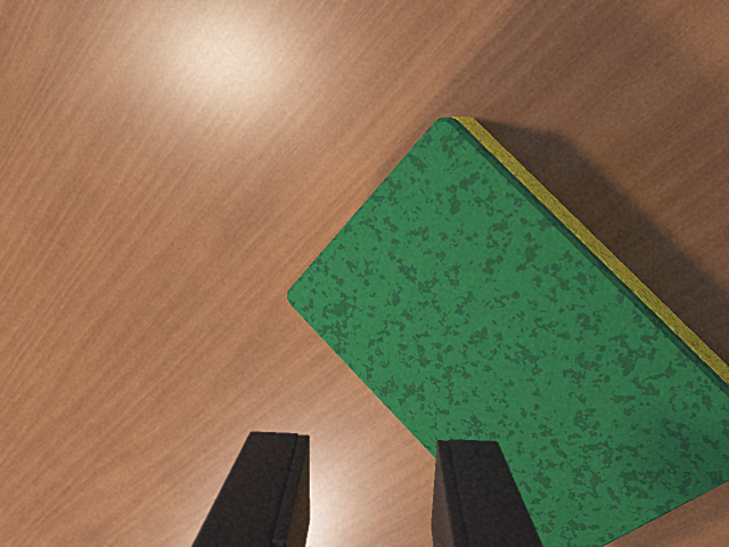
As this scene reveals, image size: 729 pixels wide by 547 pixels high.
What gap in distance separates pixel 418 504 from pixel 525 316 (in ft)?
0.305

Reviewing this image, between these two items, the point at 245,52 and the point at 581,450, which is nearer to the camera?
the point at 581,450

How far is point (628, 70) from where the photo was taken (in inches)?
5.19

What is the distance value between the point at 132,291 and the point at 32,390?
0.090 meters

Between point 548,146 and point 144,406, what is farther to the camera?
point 144,406

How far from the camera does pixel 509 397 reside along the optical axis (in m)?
0.136

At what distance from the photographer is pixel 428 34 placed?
147mm

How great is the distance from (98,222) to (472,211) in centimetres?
15.3

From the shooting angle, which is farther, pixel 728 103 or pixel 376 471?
pixel 376 471

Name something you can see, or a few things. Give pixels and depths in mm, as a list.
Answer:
- sponge (521, 340): 131 mm

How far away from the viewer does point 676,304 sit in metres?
0.141

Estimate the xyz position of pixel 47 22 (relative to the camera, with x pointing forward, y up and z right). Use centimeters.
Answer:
(19.5, 9.0, -11.3)

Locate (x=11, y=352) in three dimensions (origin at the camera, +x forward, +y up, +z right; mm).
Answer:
(254, -37, -163)

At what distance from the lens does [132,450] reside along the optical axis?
9.40 inches

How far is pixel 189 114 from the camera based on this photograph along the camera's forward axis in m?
0.183

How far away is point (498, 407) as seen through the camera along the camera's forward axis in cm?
13.8

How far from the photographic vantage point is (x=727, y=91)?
0.125 m

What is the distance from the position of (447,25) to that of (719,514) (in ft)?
0.499
